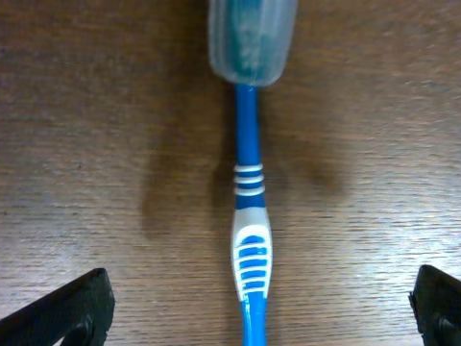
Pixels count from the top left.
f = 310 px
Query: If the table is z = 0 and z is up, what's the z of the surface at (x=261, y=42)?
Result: 1.5 cm.
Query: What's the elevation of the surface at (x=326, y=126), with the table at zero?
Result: 0.0 cm.
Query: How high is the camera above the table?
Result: 9.9 cm.
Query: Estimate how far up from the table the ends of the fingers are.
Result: 2.2 cm.
